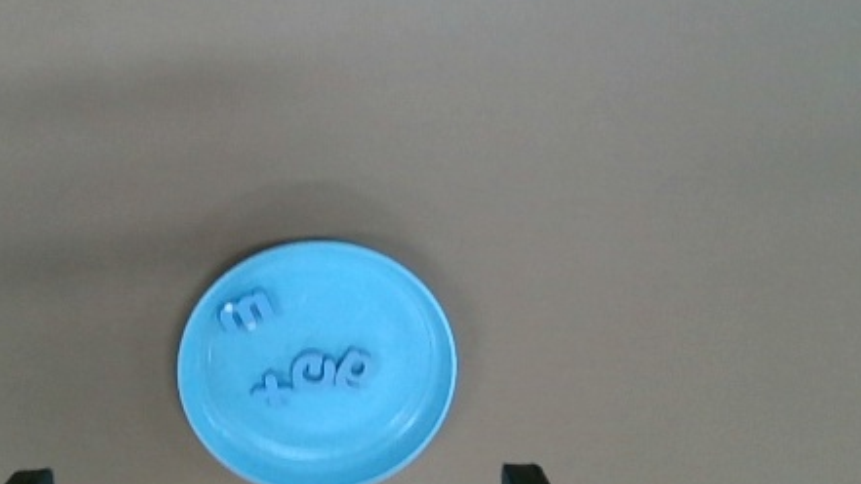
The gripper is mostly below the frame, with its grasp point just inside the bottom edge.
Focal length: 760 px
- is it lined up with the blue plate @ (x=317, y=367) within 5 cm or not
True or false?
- false
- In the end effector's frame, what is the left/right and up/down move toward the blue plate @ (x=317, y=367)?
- right: 0.6 cm / down: 10.4 cm
